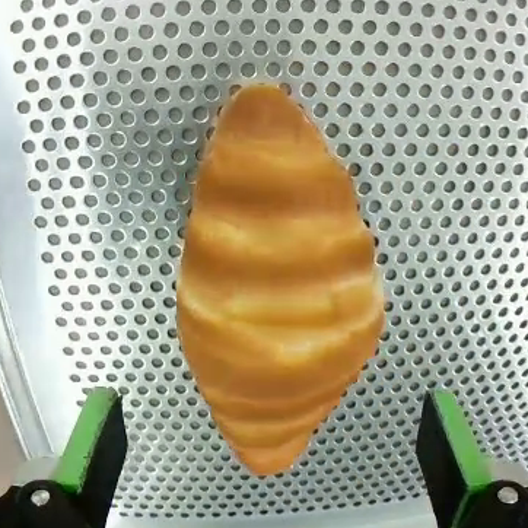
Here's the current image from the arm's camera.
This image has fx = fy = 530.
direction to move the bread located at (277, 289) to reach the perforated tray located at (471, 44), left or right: right
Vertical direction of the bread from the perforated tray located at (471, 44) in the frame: down
